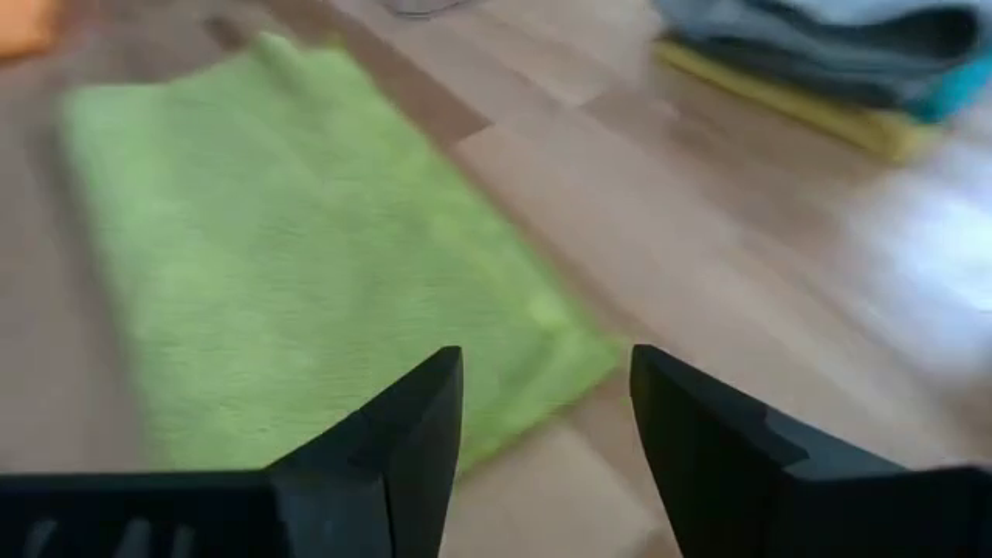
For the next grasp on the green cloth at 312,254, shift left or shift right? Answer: left
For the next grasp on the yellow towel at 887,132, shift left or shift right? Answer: right
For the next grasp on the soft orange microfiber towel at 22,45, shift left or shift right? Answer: left
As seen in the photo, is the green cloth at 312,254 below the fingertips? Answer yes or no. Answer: no
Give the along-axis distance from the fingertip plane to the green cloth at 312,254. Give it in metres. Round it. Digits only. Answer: 0.12
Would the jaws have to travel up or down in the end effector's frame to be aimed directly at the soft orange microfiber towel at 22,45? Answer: up
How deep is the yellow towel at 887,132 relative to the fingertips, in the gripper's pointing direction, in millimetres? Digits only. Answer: 176
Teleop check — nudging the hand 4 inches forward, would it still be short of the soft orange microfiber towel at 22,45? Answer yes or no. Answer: yes
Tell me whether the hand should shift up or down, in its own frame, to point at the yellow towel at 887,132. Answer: up
